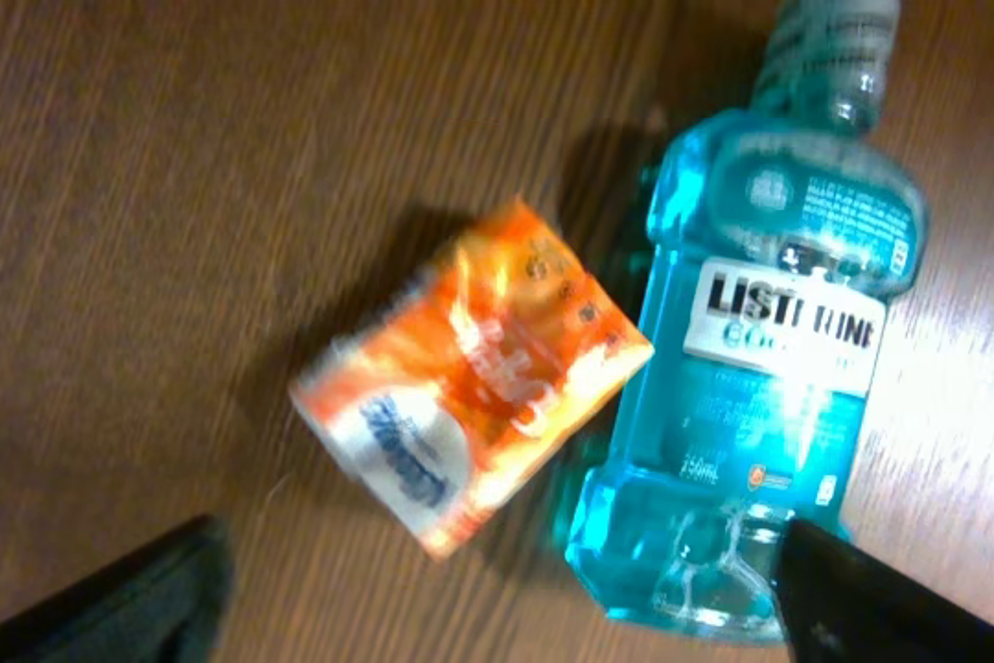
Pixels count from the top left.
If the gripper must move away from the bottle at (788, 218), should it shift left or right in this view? Left
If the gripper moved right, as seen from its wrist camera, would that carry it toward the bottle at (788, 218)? Yes
